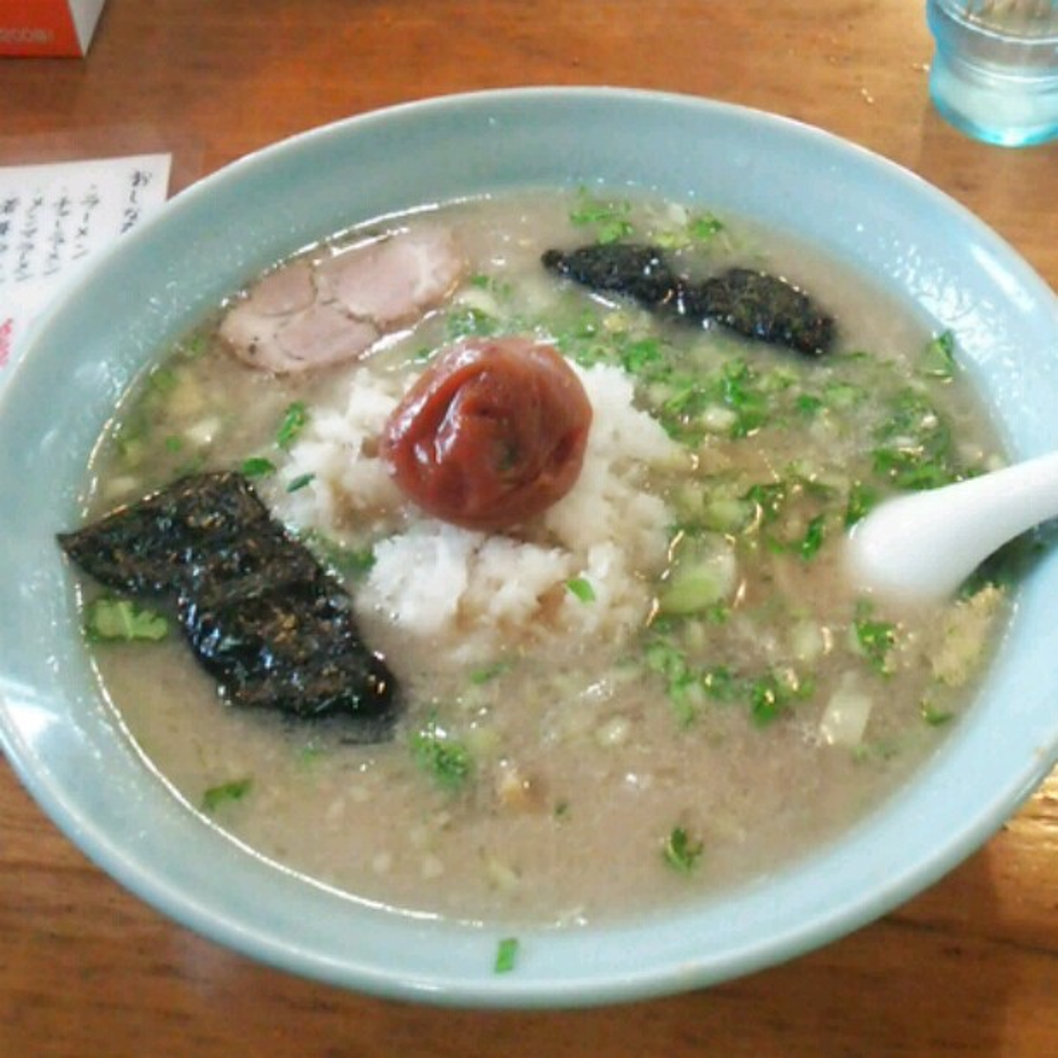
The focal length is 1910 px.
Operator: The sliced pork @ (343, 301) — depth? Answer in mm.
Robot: 418 millimetres or so.
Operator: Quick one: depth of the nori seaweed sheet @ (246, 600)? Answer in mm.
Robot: The camera is 354 millimetres from the nori seaweed sheet @ (246, 600).
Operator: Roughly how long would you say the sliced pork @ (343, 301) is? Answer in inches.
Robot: Best guess, 2.1 inches.
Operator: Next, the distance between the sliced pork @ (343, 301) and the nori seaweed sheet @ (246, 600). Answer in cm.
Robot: Estimated: 9.1 centimetres.
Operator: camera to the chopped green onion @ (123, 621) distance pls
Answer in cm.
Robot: Its depth is about 35.9 centimetres.
